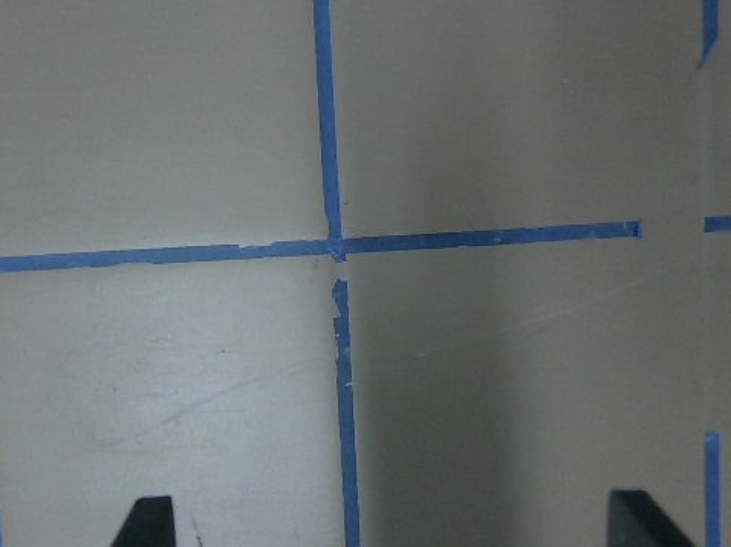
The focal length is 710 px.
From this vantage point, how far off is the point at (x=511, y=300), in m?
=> 0.466 m.
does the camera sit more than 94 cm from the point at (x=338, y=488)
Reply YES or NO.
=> NO
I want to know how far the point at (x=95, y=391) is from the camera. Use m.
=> Approximately 0.463 m.
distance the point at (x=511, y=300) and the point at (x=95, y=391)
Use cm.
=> I'd say 28.0 cm.
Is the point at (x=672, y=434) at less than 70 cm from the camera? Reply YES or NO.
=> YES
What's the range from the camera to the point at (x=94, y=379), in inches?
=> 18.2 in.
